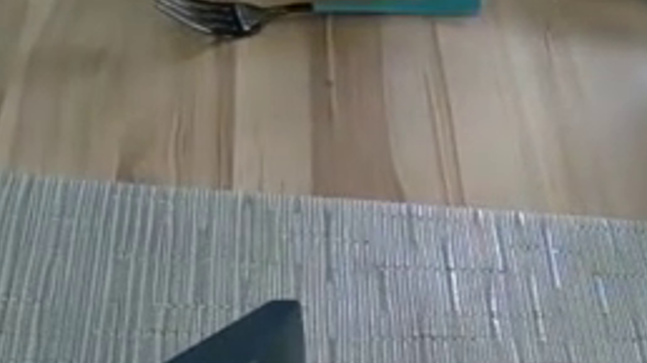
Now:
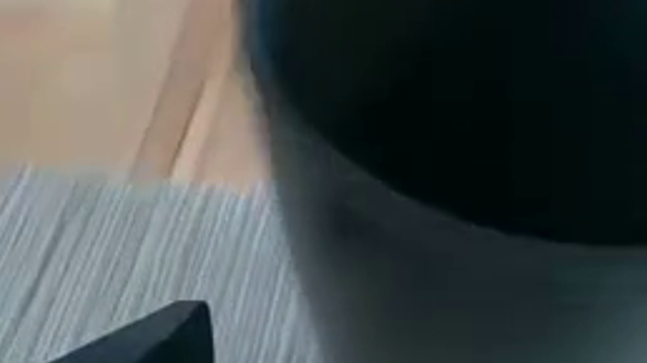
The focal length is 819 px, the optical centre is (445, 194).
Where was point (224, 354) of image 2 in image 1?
[61, 305]
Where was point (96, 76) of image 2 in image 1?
out of view
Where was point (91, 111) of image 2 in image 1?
out of view
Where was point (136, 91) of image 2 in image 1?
out of view
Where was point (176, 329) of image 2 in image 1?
on the gripper
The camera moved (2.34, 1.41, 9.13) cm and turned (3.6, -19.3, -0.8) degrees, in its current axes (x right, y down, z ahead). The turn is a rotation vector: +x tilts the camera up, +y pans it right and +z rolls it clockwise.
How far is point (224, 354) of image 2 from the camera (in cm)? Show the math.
Match in image 1: (61, 305)
Lens distortion: small
With the camera's turn undone = (61, 305) rotated by (-3.6, 19.3, 0.8) degrees = (358, 343)
Parallax in x = 358 - 224 = 134 px
Pixels from centre = 358 - 445 = -87 px
Depth = (focal length · move right - pixels from centre · move ahead) / parallax = (819 · 2.34 - (-87) · 9.13) / 134 = (1916.46 - (-794.31)) / 134 = 2710.77 / 134 = 20.2 cm
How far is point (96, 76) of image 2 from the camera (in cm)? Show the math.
Match in image 1: out of view, so can't triangulate
Depth ≈ 26.6 cm
